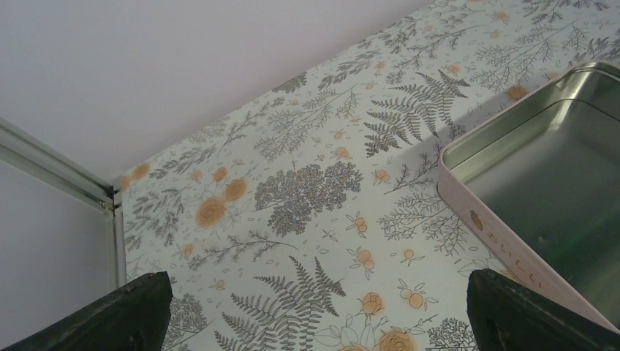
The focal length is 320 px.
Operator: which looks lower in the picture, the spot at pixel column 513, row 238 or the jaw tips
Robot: In the picture, the jaw tips appear lower than the spot at pixel column 513, row 238.
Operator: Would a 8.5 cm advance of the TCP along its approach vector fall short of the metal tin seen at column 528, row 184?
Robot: yes
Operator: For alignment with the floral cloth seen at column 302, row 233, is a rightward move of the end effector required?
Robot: no
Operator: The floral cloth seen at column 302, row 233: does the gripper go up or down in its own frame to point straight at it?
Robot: Move down.
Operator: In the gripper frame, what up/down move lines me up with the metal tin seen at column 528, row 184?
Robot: It's 6.5 cm down.
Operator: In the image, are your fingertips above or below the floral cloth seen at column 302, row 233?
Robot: In the image, the fingertips are below the floral cloth seen at column 302, row 233.
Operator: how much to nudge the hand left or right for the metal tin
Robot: Around 20.5 cm to the right.
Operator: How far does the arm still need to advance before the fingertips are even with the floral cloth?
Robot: About 20.9 cm along the axis.
